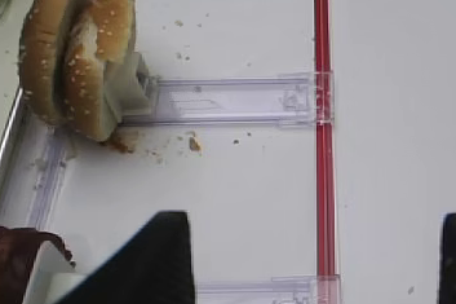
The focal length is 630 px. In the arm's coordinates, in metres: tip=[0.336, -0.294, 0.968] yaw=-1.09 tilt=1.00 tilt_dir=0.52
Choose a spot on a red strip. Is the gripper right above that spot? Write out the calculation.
Red strip: pixel (327, 260)
Going straight down, the gripper lands: below the picture
Gap right in the picture ≈ -0.007 m
Gap up in the picture ≈ 0.080 m
Picture right, in the arm's axes = (cos(yaw), sin(yaw)) = (cos(-1.09), sin(-1.09)) = (0.462, -0.887)
Picture up, in the arm's axes = (-sin(yaw), cos(yaw)) = (0.887, 0.462)
Move = gap right × picture right + gap up × picture up = -0.007 × (0.462, -0.887) + 0.080 × (0.887, 0.462) = (0.068, 0.043) m
New position = tip + move = (0.336, -0.294) + (0.068, 0.043) = (0.404, -0.251) m
Length of the move = √(0.068² + 0.043²) = 0.080 m
Lined up (within 0.02 m)? 0.080 ≥ 0.02, so no
